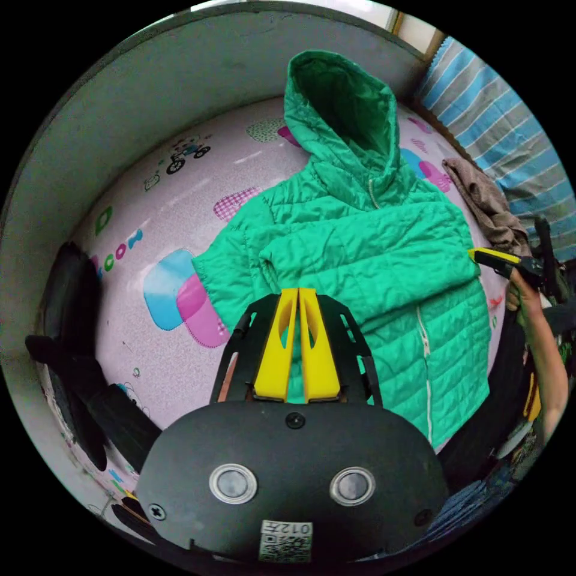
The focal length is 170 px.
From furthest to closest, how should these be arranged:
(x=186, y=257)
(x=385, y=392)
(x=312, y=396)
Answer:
1. (x=186, y=257)
2. (x=385, y=392)
3. (x=312, y=396)

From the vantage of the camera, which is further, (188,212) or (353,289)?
(188,212)

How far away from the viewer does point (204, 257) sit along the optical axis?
199 millimetres

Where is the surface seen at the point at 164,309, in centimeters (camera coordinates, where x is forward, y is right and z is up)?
(23.8, -21.7, -2.7)

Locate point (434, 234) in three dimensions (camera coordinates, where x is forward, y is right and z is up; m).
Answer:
(0.215, 0.247, 0.101)

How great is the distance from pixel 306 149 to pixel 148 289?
14.63 inches

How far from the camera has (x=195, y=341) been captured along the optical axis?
0.768ft

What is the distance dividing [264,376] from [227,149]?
0.451m

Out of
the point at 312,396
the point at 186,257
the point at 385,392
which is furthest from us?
the point at 186,257

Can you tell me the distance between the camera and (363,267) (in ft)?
0.704

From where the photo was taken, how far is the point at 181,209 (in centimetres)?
26.3

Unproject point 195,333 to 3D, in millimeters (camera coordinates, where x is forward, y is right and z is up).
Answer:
(236, -151, -63)

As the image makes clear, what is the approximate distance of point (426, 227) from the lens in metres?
0.215

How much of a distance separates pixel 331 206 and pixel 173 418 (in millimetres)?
462

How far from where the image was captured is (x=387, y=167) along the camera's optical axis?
0.680 feet

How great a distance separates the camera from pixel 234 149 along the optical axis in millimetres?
287

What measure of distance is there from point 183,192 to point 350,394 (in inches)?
16.14

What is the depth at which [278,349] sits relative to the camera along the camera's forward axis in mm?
79

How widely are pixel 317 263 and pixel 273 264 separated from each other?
0.054m

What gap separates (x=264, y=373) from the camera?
0.068 meters

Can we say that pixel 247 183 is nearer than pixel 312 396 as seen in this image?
No

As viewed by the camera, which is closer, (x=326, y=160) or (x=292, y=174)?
(x=326, y=160)

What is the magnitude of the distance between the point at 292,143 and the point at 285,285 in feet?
1.117
